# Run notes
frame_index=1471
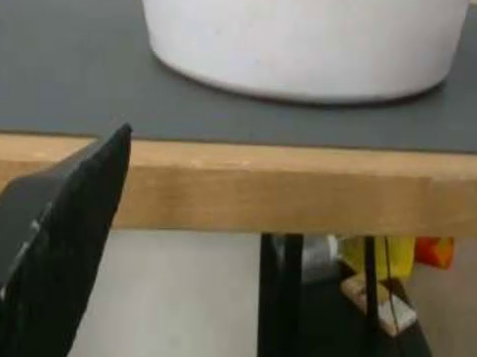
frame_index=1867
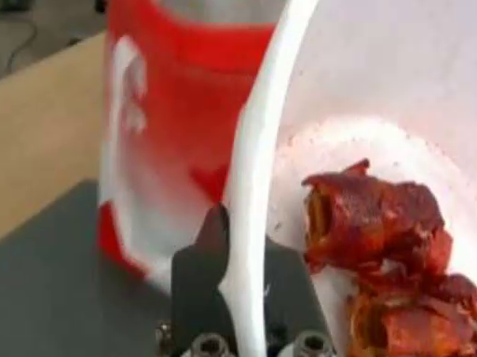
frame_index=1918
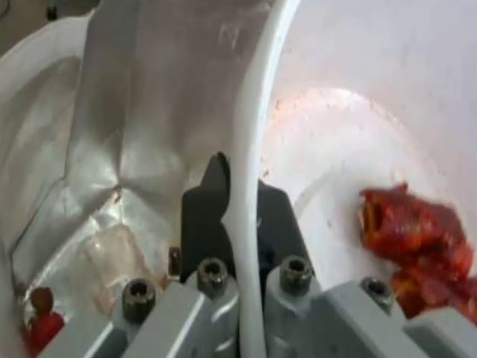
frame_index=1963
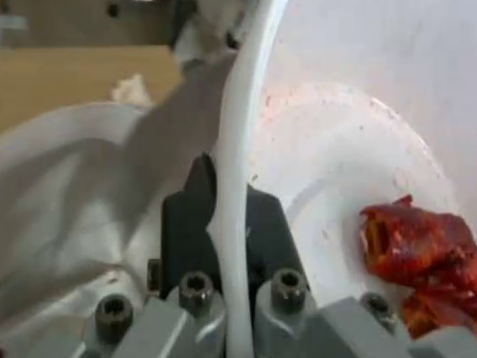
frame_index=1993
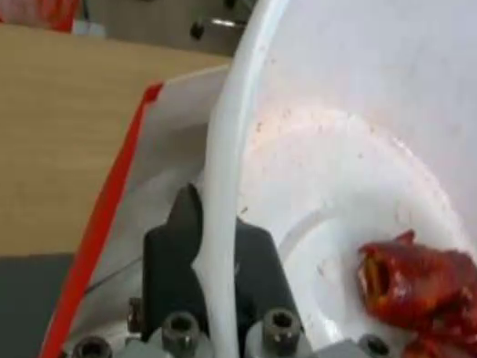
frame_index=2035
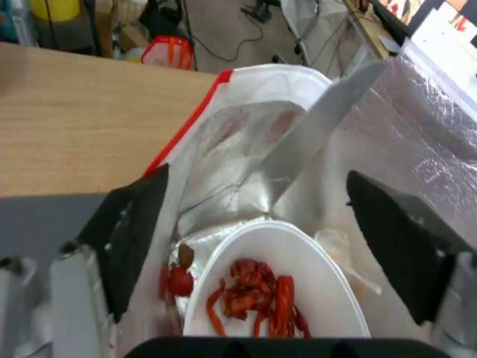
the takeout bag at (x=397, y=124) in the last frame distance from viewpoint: 24.1cm.
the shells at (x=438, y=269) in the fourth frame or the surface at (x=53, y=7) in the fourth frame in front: The shells at (x=438, y=269) in the fourth frame.
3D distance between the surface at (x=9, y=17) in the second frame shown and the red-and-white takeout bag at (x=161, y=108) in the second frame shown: 269.9cm.
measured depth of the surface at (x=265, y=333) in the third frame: 10.4cm.
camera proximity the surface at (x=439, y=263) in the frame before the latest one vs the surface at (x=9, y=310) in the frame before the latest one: The surface at (x=439, y=263) in the frame before the latest one.
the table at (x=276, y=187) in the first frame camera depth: 19.2cm.
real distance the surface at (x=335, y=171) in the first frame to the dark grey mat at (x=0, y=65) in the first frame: 20.7cm.
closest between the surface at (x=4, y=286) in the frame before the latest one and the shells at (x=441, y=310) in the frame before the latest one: The shells at (x=441, y=310) in the frame before the latest one.
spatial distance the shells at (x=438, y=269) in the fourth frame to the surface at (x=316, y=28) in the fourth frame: 10.5cm.
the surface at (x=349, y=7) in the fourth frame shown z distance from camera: 20.7cm.
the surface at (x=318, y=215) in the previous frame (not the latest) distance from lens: 21.0cm.
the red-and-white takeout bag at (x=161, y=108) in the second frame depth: 31.6cm.
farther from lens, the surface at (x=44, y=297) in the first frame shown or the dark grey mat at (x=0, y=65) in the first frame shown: The dark grey mat at (x=0, y=65) in the first frame shown.
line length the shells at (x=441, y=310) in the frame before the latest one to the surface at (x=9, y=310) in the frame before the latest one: 34.7cm.
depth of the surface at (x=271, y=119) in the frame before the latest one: 20.6cm.
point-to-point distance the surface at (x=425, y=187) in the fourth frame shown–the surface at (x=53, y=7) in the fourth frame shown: 193.8cm.
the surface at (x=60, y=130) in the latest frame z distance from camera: 40.8cm.
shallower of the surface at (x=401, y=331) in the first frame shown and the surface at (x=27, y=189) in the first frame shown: The surface at (x=27, y=189) in the first frame shown.
